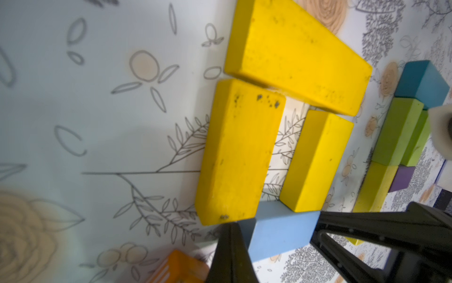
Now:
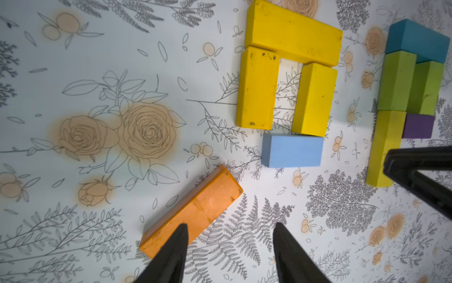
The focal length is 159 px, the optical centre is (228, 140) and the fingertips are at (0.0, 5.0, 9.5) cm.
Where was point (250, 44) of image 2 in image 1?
[237, 74]
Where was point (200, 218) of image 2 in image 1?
out of view
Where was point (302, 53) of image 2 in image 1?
[319, 98]
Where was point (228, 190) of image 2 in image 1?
out of view
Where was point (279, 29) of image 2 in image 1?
[293, 53]
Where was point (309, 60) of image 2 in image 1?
[323, 106]
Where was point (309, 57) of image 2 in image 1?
[326, 104]
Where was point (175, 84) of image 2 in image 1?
[48, 141]
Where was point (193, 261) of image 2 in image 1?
out of view
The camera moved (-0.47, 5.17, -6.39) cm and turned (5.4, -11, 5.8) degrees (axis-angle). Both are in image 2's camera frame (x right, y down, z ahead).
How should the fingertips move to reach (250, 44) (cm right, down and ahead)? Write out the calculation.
Match in image 1: (237, 74)
Lens distortion: small, but non-square pixels can throw off triangulation
Depth: about 12.6 cm
Right of the camera: about 1.8 cm
Down from the camera: about -7.1 cm
From the fingertips = (right, down, depth) - fingertips = (1.8, -7.1, 12.6) - (0.0, 5.0, 9.5) = (1.8, -12.1, 3.1) cm
Between the fingers? no
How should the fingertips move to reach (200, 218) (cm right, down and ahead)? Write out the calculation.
Match in image 1: out of view, so can't triangulate
Depth: about 13.1 cm
Right of the camera: about -2.3 cm
Down from the camera: about 6.0 cm
From the fingertips = (right, down, depth) - fingertips = (-2.3, 6.0, 13.1) - (0.0, 5.0, 9.5) = (-2.3, 1.0, 3.6) cm
Between the fingers? no
